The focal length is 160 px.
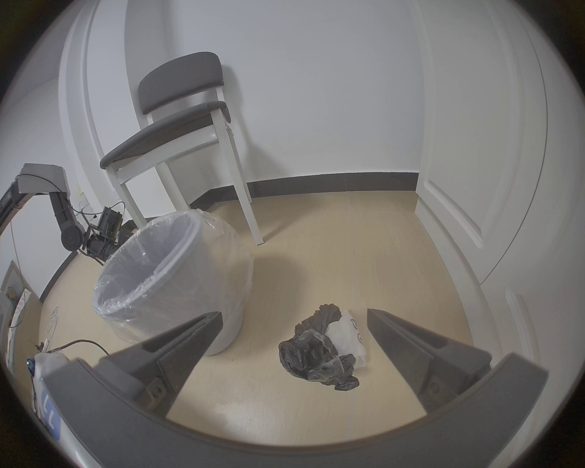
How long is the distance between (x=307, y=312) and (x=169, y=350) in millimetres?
318

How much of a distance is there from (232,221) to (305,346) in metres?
0.655

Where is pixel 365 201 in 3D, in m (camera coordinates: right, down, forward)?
(0.316, -0.141, 0.645)

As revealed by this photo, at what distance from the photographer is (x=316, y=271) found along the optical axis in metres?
0.407

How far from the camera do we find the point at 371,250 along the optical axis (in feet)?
1.396

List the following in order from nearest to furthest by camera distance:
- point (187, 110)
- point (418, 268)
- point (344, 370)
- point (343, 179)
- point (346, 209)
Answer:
1. point (344, 370)
2. point (187, 110)
3. point (418, 268)
4. point (346, 209)
5. point (343, 179)

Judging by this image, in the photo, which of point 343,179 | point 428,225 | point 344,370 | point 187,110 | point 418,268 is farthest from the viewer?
point 343,179

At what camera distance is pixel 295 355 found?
0.133 metres

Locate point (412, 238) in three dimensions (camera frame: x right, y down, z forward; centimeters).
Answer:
(37.7, 1.5, 42.5)

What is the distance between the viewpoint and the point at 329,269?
0.403 m

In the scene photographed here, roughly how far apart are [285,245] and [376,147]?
574 millimetres

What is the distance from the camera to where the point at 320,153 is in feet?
2.184

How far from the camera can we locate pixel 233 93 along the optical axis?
0.548 m

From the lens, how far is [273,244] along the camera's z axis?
1.721 feet

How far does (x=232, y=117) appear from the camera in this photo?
0.622m

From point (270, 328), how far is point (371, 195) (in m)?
0.672

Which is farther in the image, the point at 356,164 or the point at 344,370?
the point at 356,164

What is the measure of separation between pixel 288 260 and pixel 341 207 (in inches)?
13.16

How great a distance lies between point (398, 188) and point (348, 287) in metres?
0.607

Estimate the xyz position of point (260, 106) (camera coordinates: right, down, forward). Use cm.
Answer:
(-14.3, -56.3, 57.6)

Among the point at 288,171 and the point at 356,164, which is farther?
the point at 288,171

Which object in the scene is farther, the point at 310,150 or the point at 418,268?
the point at 310,150

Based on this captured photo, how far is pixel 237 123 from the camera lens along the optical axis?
2.094ft
